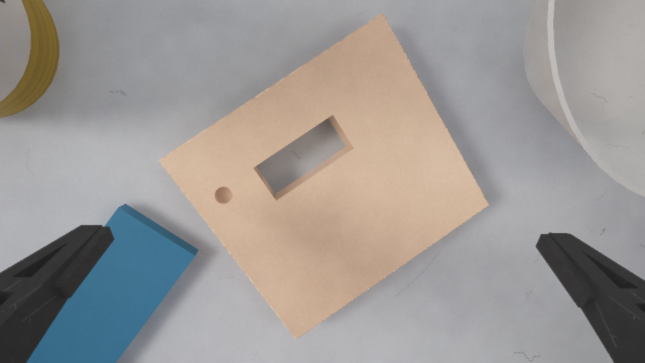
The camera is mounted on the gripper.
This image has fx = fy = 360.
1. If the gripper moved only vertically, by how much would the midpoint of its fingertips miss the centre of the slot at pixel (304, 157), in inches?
approximately 0.6 inches
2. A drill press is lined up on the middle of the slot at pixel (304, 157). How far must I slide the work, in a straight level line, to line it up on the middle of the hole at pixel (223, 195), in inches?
approximately 1.2 inches
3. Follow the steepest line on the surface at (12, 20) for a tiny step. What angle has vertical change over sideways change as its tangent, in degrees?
approximately 90 deg
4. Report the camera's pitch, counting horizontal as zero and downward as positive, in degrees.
approximately 78 deg
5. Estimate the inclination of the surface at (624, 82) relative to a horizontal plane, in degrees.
approximately 0 deg
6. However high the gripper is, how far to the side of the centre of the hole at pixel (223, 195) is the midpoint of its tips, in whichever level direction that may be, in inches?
approximately 1.1 inches
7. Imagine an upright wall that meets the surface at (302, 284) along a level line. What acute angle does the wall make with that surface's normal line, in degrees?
approximately 0 deg
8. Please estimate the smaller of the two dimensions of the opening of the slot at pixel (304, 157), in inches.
approximately 0.5 inches
